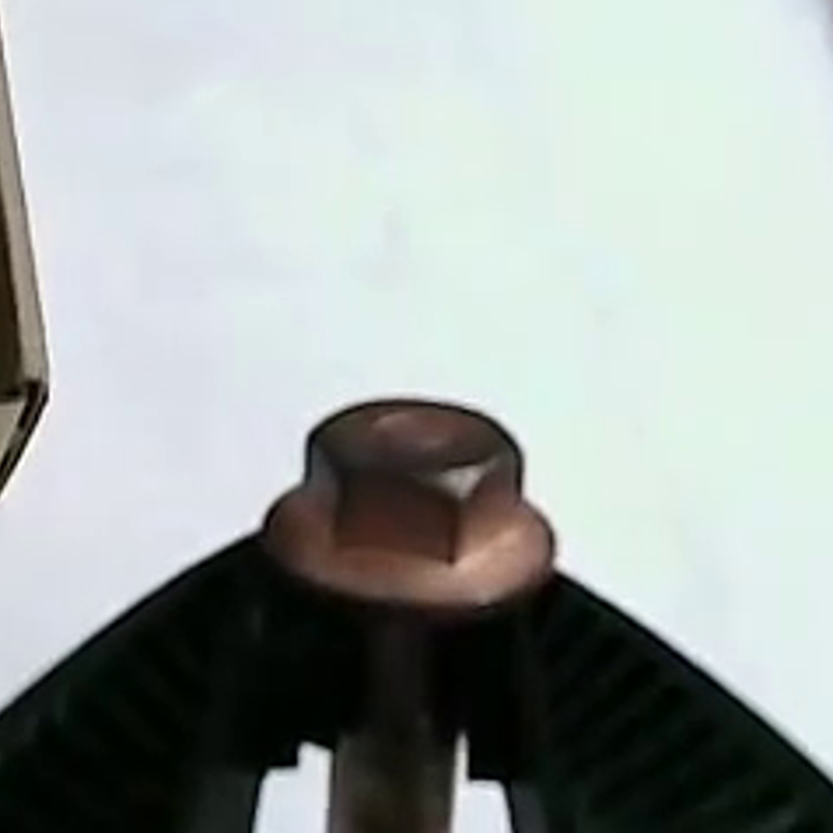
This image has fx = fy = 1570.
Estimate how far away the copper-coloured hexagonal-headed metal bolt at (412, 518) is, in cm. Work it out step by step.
True size ~ 1.6 cm
Edge pixels: (398, 602), (432, 402)
Apparent size = sqrt((432 - 398)**2 + (602 - 402)**2) = 203 px
Distance = focal length * true size / apparent size = 1570 * 1.6 / 203 = 12.4 cm
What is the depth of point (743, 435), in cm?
37.7
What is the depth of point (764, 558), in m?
0.36
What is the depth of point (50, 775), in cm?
9.8
